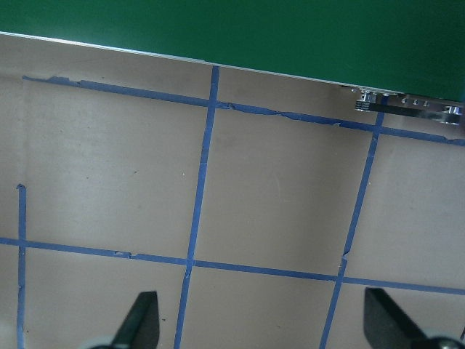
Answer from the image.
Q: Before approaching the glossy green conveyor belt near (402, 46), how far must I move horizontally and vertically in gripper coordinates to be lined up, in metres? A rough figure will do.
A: It's 0.18 m to the right and 0.18 m up in the gripper's frame.
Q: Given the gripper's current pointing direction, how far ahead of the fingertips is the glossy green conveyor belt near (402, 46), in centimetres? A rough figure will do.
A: 24 cm.
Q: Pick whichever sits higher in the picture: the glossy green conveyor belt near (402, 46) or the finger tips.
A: The glossy green conveyor belt near (402, 46) is higher in the picture.
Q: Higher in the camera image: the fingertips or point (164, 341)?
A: In the camera image, the fingertips appear higher than point (164, 341).
